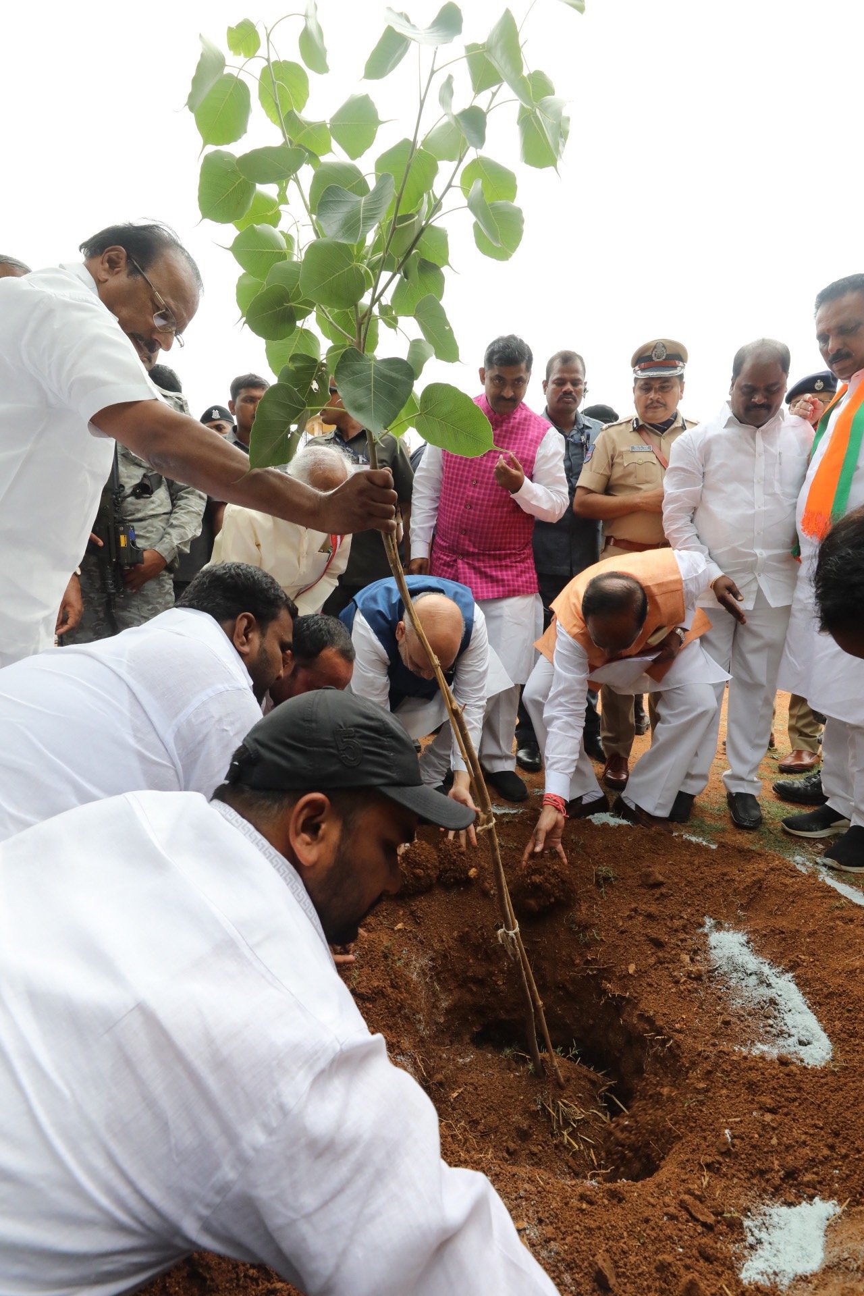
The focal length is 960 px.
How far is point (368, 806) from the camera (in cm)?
117.9
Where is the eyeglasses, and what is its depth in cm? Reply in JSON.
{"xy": [163, 311], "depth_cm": 175.7}
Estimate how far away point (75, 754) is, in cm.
151.1
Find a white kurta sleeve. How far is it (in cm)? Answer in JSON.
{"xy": [565, 713], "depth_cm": 265.2}
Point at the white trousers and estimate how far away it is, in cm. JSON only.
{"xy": [744, 691], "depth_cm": 292.5}
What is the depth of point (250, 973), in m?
0.954
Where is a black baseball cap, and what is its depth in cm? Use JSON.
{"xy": [339, 753], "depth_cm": 116.7}
